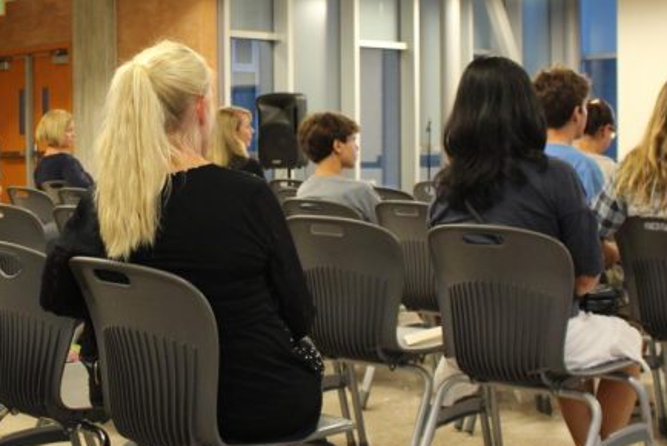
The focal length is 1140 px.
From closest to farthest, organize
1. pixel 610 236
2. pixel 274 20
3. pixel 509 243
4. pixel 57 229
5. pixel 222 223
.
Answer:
pixel 222 223, pixel 509 243, pixel 610 236, pixel 57 229, pixel 274 20

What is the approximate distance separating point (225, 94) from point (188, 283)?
27.7 feet

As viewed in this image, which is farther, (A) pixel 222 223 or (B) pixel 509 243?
(B) pixel 509 243

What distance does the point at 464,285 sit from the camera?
331cm

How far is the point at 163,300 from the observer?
2330 millimetres

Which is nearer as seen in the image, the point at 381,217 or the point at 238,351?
the point at 238,351

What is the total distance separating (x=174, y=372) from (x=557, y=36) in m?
12.7

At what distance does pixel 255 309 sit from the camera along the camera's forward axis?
2.43 meters

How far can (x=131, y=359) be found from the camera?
2.46m

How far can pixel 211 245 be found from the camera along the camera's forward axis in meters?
2.39

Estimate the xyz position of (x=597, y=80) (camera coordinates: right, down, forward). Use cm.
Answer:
(329, -179, 1471)

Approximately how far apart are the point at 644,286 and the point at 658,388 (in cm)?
78

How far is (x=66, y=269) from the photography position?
8.30 ft

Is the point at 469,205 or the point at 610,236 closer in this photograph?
the point at 469,205

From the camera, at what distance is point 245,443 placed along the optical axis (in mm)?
2440

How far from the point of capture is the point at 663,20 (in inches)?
487

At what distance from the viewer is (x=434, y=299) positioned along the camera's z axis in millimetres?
4771

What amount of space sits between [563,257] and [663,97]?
3.74 feet

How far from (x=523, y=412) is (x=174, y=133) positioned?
2.64m

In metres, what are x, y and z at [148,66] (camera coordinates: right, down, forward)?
(-0.41, -0.34, 2.48)

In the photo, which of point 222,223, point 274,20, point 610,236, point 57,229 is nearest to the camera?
point 222,223

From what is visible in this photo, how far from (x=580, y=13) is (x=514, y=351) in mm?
11811

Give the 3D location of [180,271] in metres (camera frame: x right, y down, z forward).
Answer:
(-0.33, 0.10, 2.42)
